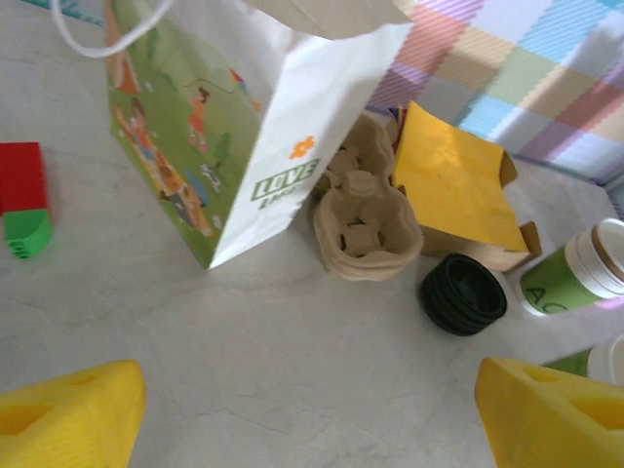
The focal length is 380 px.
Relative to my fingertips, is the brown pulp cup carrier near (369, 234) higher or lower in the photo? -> In the photo, the brown pulp cup carrier near (369, 234) appears higher than the fingertips.
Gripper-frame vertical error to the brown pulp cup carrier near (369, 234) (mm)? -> The TCP, moving up or down in the gripper's own frame to center on the brown pulp cup carrier near (369, 234), needs to go 123 mm down.
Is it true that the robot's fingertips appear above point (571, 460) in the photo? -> Yes.
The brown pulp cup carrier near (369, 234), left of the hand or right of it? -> For the brown pulp cup carrier near (369, 234), it's right.
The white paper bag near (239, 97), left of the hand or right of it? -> For the white paper bag near (239, 97), it's left.
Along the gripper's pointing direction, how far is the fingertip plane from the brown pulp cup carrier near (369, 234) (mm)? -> 335 mm or so.
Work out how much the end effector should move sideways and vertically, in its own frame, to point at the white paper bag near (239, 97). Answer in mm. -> To line the gripper up with the white paper bag near (239, 97) in its own frame, it should move 42 mm left and 45 mm up.
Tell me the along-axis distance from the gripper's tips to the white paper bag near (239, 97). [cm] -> Around 18.4 cm to go.
